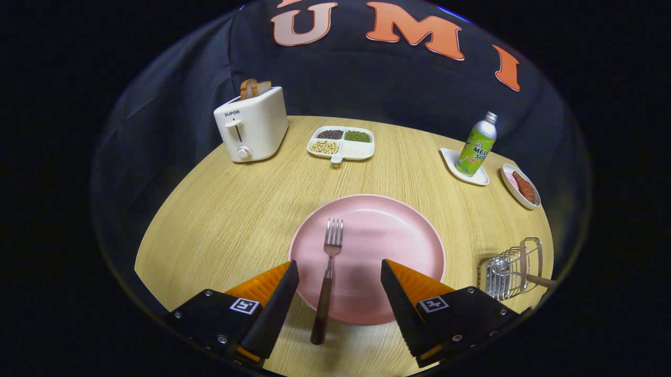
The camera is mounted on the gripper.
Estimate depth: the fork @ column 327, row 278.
166mm.
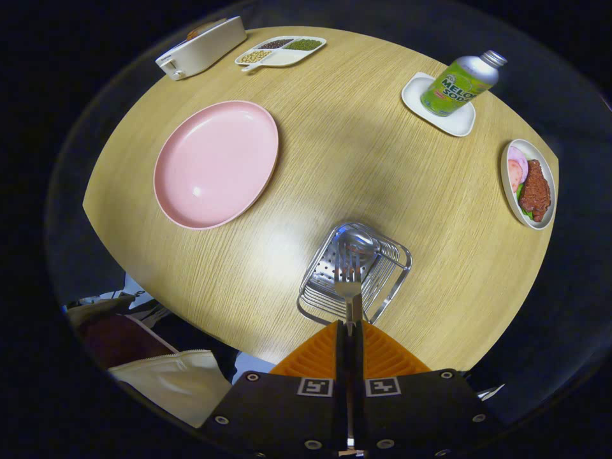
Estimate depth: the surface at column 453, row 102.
179mm.
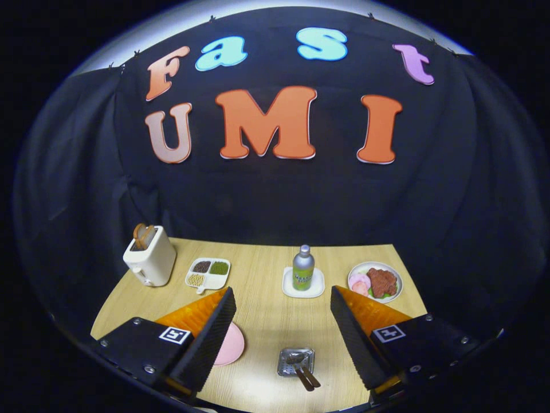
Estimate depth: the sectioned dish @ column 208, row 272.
595mm.
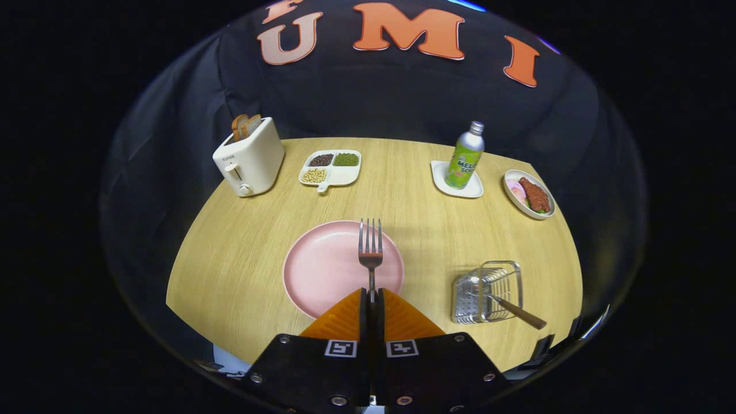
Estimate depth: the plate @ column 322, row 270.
301mm.
